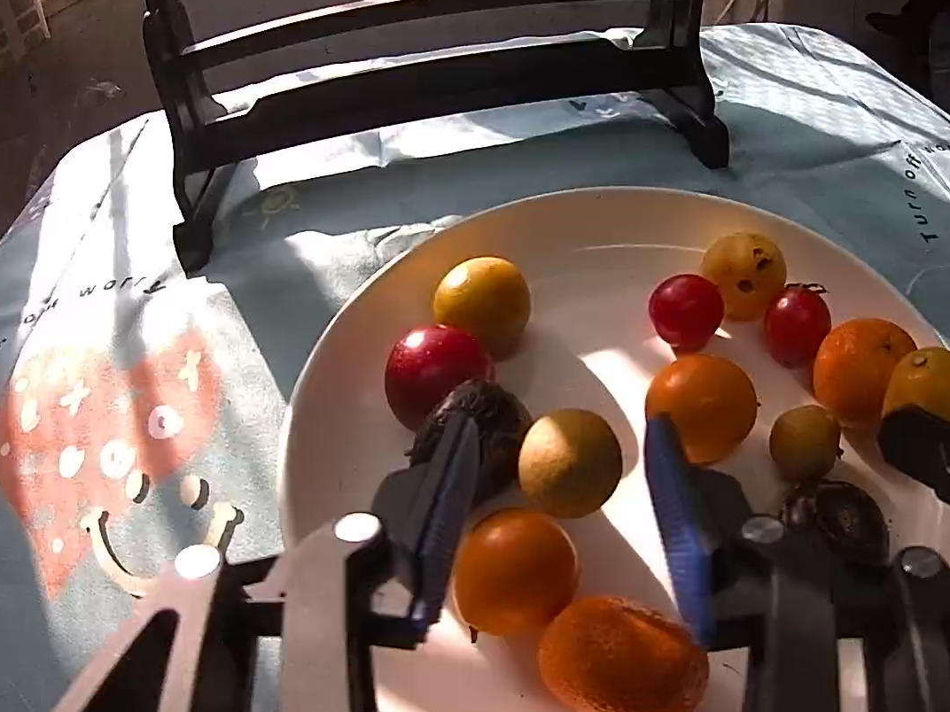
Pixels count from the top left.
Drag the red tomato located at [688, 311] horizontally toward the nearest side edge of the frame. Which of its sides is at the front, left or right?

right

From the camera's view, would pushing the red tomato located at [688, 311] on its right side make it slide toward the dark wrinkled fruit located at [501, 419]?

yes

